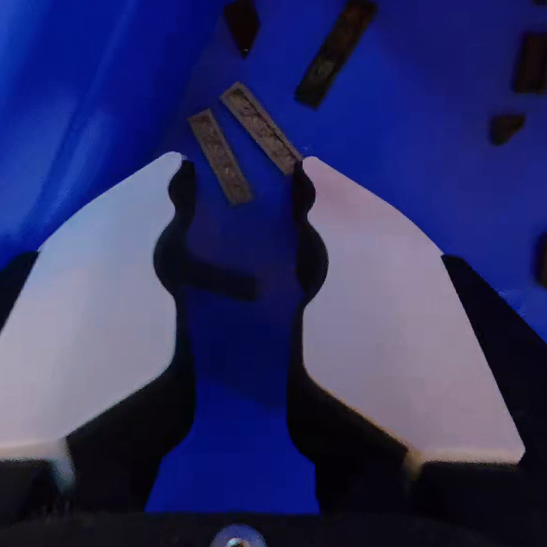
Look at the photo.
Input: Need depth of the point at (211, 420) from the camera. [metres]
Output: It's 0.209 m away.
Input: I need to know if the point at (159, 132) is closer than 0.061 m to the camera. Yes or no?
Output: no
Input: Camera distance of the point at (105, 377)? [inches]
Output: That's 2.8 in.
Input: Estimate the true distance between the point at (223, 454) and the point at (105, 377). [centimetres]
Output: My estimate is 13.9 cm.
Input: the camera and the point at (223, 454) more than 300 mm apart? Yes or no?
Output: no
